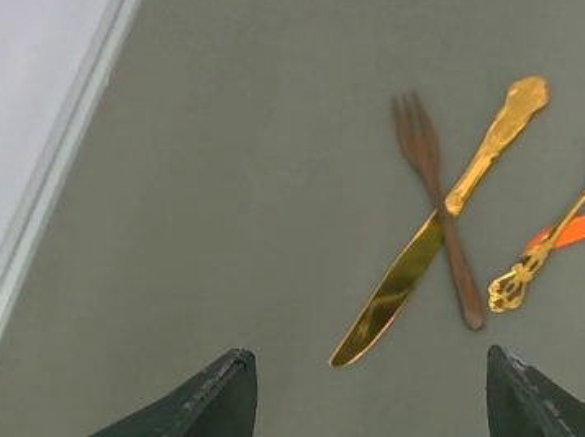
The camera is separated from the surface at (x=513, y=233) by 37.8 cm.
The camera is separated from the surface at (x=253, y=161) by 44.6 cm.
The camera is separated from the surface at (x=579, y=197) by 37.2 cm.
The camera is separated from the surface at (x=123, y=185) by 46.5 cm.
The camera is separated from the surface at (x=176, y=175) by 45.7 cm.
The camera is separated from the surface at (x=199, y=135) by 46.6 cm.
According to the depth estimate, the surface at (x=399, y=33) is 45.6 cm from the camera.
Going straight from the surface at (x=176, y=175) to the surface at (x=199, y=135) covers 3.4 cm.
